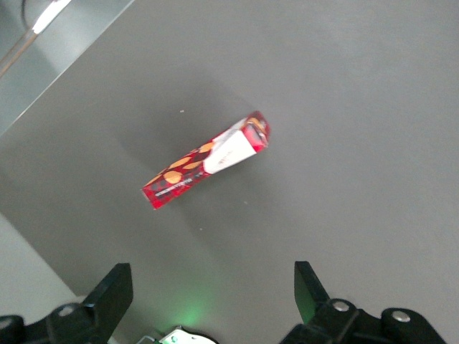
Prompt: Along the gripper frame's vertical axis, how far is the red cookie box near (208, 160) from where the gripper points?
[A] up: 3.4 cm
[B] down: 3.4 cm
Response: A

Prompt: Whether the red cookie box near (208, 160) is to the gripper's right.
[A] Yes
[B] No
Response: B

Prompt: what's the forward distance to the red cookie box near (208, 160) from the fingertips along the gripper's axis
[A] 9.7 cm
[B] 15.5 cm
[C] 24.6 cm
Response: C

